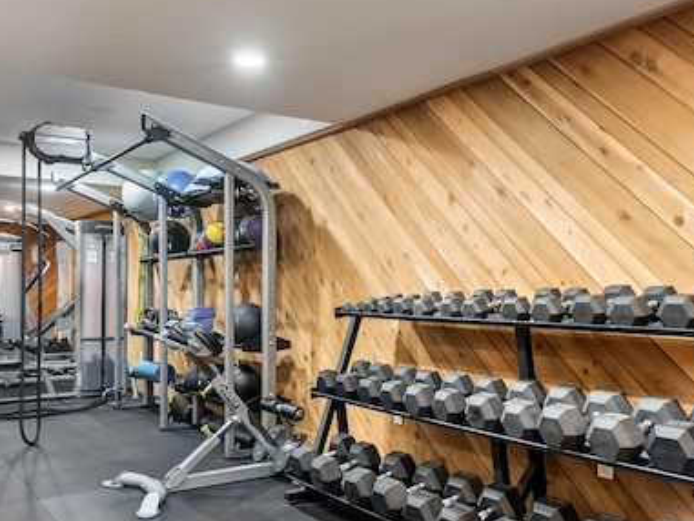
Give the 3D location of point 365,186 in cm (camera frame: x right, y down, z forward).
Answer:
(10, -45, 404)

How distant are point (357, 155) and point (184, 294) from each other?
290cm

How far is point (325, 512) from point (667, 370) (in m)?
1.77

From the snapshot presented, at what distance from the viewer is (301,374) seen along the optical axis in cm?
450

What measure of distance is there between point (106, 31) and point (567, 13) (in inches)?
71.9

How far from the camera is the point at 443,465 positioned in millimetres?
3080

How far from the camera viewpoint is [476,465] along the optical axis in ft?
10.6

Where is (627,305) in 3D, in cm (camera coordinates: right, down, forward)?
(95, 16, 233)

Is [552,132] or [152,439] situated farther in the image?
[152,439]

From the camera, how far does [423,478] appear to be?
2.93 m

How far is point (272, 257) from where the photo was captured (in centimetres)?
426

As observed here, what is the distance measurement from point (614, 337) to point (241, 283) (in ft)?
10.4

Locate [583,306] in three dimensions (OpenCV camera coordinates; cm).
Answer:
(85, 17, 246)

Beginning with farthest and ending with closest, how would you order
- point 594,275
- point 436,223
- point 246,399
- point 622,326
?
point 246,399
point 436,223
point 594,275
point 622,326

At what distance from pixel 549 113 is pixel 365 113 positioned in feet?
3.99

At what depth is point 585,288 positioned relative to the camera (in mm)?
2774

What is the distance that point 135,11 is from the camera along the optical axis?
2.51 metres

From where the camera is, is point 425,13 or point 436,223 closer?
point 425,13

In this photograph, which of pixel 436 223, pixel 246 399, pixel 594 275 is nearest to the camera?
pixel 594 275

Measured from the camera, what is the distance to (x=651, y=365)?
2600 millimetres

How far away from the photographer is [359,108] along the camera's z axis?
381 centimetres

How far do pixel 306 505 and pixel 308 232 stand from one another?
6.02ft

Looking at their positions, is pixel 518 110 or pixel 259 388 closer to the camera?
pixel 518 110
